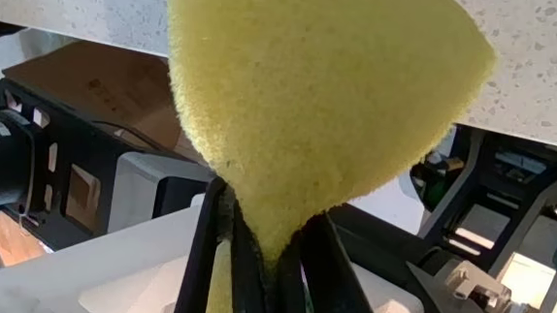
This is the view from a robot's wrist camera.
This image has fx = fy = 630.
- What depth does the camera see point [167, 238] at? Round it.
- 0.40 m, roughly.
- Work out how far point [153, 176] is from point [78, 235]. Round it.
- Around 0.13 m, point to point.
- 0.1 m: is point [551, 18] farther than that from the camera? Return a boolean.
- true
- For this image, determine the depth of point [78, 235]. Round it.
- It's roughly 0.59 m from the lens.
